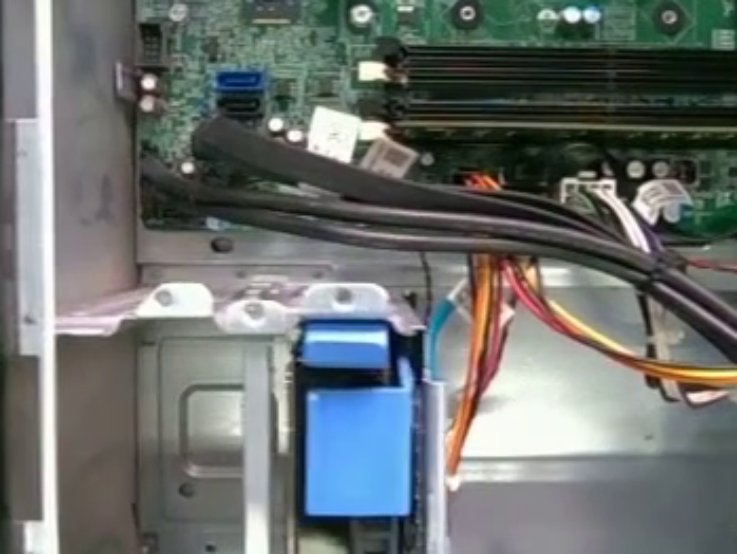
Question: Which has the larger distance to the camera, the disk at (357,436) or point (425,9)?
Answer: point (425,9)

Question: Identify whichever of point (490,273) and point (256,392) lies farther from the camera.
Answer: point (490,273)

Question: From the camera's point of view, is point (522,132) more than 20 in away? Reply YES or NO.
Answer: NO.

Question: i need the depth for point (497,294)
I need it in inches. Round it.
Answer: 10

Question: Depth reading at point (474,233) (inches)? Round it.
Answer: 9

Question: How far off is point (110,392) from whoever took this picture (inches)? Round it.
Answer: 11

